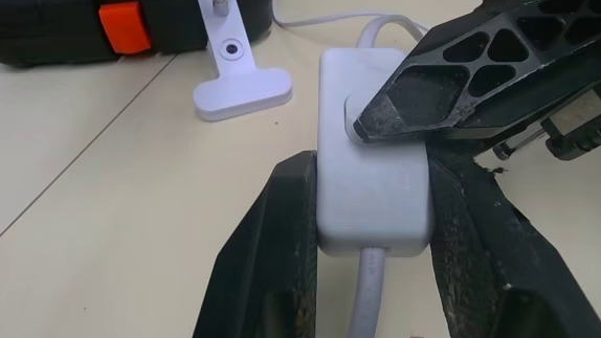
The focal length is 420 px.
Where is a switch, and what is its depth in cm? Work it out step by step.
Position in the image: (372, 162)
Endpoints: (318, 152), (425, 152)
Apparent span = 425 - 318 = 107 px
True span ≈ 2.2 cm
Depth = focal length · true span / apparent span = 420 · 2.2 / 107 = 8.6 cm
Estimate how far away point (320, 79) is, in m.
0.10
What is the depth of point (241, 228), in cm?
7.3
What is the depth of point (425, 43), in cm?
9.4
